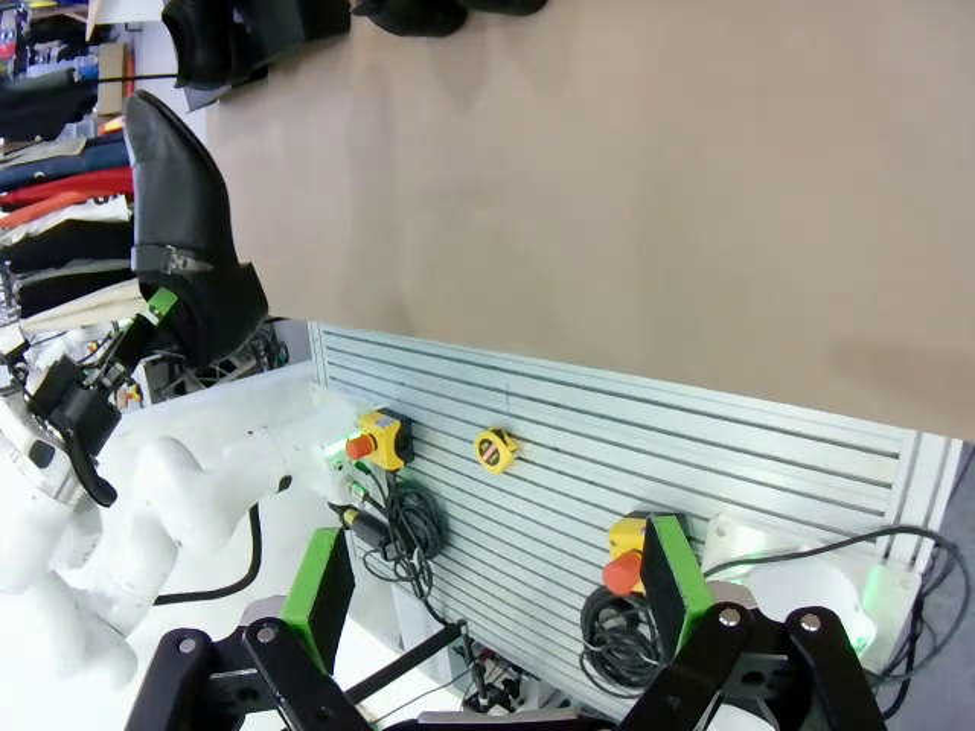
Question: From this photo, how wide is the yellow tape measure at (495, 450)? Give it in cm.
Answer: About 6.1 centimetres.

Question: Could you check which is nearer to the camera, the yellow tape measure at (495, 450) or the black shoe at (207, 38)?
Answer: The black shoe is nearer.

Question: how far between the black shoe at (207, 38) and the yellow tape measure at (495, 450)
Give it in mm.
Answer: Straight line: 651 millimetres.

